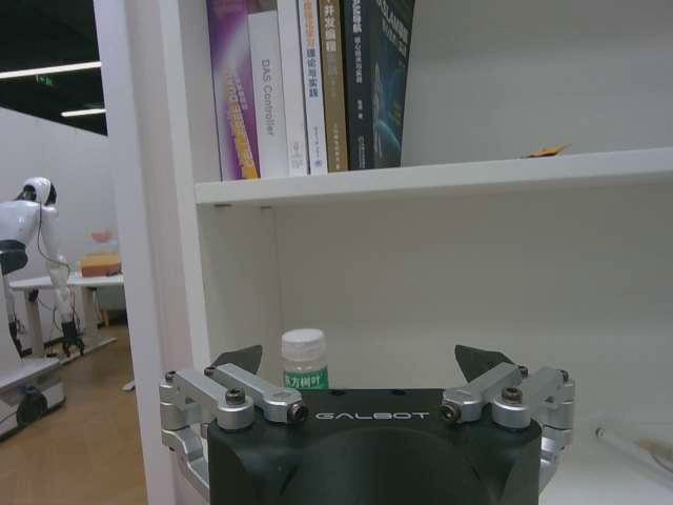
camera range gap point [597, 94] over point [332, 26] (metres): 0.137
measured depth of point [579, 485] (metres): 0.457
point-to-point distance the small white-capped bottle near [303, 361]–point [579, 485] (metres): 0.352
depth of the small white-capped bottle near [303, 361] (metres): 0.366
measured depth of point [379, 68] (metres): 0.448
